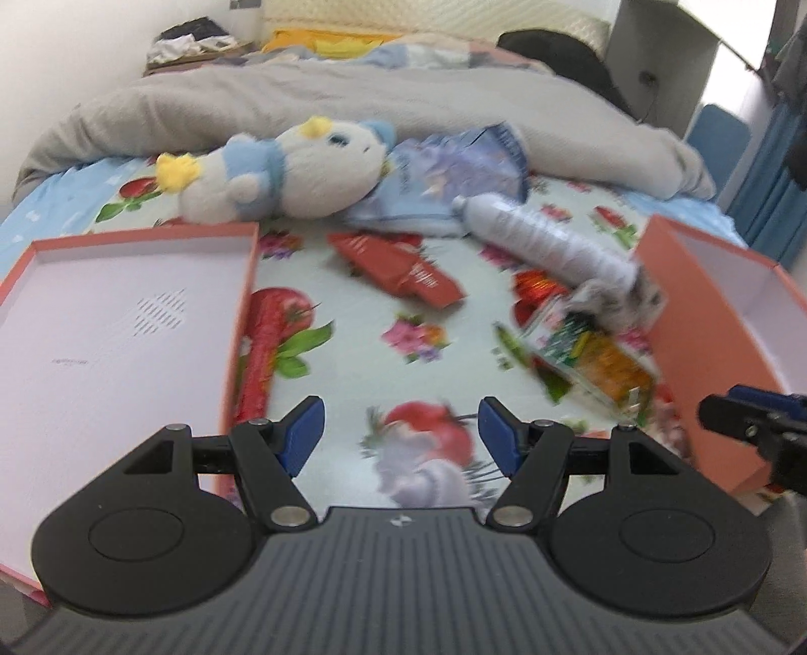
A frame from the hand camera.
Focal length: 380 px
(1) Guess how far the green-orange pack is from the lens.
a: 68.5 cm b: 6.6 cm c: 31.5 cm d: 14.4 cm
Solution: c: 31.5 cm
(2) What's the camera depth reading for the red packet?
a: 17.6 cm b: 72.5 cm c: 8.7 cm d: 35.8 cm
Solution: d: 35.8 cm
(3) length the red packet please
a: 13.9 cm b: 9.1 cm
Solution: a: 13.9 cm
